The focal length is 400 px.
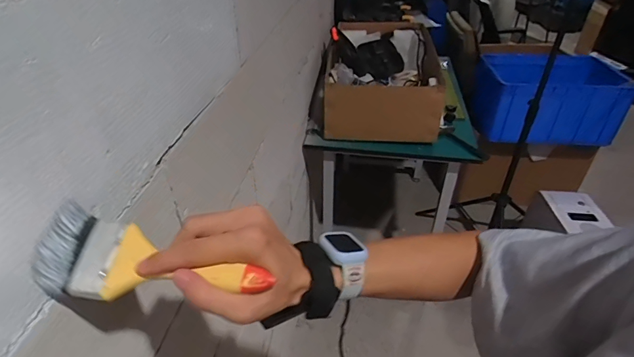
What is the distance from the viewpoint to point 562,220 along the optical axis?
1597 mm

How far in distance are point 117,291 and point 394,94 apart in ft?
3.52

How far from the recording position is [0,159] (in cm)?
26.0

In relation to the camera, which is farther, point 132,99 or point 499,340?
point 132,99

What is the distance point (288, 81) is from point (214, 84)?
605mm

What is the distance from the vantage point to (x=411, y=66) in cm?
156.5

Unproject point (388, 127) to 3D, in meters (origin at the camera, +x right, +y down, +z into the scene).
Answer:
(0.232, -0.166, 1.307)

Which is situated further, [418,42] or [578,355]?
[418,42]

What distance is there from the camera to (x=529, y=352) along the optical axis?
0.32m

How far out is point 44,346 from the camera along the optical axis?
42.1 cm

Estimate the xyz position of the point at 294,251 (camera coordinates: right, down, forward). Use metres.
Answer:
(-0.019, 0.061, 0.335)

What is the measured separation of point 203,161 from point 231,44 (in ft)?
1.13

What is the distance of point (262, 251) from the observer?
28.8cm

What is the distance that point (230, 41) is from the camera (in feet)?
2.06

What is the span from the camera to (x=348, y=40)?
158.1 cm

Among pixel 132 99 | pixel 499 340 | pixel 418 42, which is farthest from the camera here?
pixel 418 42

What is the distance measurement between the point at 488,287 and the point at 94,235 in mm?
341

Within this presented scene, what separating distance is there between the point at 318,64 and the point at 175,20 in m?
1.04

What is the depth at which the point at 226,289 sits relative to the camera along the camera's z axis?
28.5 centimetres

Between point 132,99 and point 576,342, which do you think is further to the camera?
point 132,99

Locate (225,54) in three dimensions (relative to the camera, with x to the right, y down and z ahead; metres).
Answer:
(-0.141, -0.192, 0.617)

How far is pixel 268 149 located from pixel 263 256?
2.556 feet

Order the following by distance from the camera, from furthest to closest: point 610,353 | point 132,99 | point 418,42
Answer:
point 418,42
point 132,99
point 610,353
